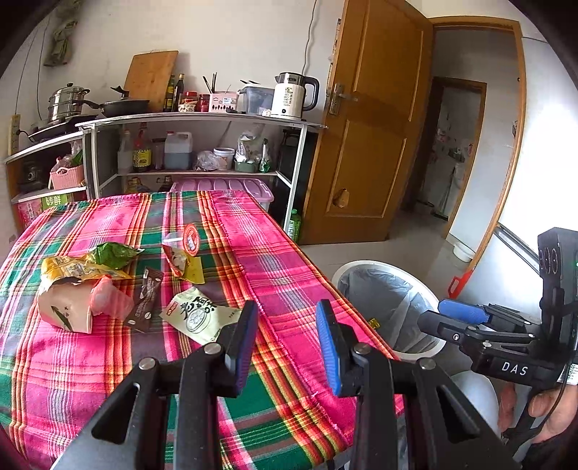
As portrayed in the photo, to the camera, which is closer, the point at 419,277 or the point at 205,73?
the point at 205,73

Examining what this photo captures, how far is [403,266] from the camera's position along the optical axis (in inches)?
55.19

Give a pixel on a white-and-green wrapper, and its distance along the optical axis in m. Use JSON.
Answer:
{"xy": [197, 315], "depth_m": 0.198}

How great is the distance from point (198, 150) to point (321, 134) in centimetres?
72.2

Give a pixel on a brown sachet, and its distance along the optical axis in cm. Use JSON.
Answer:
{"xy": [145, 302], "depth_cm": 19.7}

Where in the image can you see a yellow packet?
(72,269)

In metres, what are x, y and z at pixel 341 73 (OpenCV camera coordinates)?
(0.286, -0.899, 0.857)

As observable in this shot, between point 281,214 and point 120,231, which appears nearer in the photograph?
point 120,231

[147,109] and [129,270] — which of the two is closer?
[129,270]

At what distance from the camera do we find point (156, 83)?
827mm

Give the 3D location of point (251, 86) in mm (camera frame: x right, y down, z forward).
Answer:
(-174, -828, 907)

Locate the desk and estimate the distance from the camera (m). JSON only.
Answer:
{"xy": [289, 253], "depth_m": 0.343}

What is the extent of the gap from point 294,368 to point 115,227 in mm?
373

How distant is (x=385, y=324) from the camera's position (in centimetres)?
46.1

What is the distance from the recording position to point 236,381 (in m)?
0.064

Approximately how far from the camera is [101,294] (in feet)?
0.517

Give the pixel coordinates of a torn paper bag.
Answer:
(70, 306)

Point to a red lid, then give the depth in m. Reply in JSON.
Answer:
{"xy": [190, 239], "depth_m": 0.286}

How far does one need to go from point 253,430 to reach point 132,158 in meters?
1.327

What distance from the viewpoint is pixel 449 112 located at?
2094 millimetres

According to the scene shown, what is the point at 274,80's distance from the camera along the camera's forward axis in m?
1.098

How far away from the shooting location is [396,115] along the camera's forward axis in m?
1.083

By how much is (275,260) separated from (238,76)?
1.290 metres
